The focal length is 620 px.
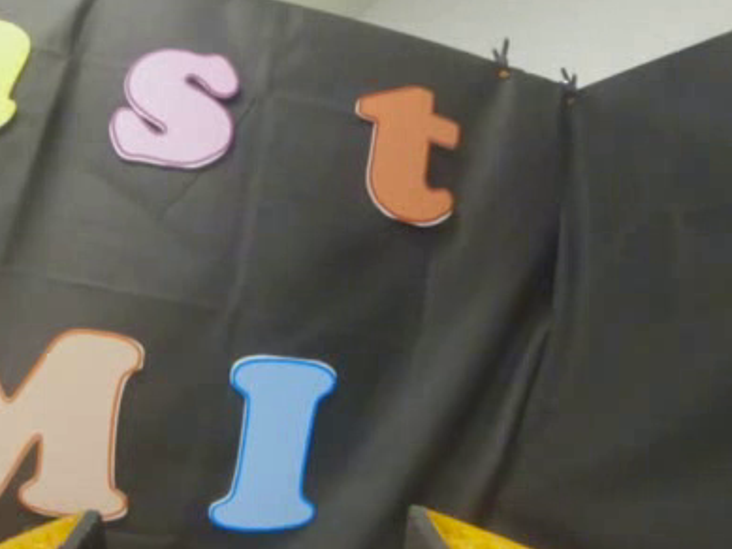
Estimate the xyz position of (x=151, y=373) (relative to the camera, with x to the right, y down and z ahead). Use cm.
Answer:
(-30.4, 16.4, 81.3)

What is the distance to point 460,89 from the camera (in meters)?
1.119

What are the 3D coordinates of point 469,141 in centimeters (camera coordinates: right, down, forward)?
(20.3, -28.3, 111.4)

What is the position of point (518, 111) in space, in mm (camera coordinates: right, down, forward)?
(318, -366, 1153)

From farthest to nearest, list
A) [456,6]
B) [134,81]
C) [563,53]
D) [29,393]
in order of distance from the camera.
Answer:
[456,6]
[563,53]
[134,81]
[29,393]

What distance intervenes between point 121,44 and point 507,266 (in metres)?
0.804

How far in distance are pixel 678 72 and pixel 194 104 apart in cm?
86.6

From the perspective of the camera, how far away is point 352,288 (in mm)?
966

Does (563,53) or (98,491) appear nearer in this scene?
(98,491)

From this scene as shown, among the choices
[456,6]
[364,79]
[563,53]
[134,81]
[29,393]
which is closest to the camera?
[29,393]

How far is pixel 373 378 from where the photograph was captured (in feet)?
3.163

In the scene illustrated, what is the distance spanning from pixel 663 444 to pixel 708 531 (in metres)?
0.169

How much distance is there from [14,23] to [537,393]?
115.4 centimetres

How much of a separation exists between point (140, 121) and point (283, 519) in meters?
0.750

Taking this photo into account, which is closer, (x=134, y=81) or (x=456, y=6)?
(x=134, y=81)

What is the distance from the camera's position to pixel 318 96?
100.3 cm

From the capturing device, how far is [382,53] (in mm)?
1074

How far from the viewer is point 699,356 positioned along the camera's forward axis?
775 mm

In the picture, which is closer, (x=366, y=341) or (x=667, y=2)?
(x=366, y=341)

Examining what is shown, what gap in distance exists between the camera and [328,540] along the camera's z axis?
88.4 cm

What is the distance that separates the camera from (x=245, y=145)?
935 mm

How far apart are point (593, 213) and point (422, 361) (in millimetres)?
438

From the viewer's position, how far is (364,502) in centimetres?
91.4
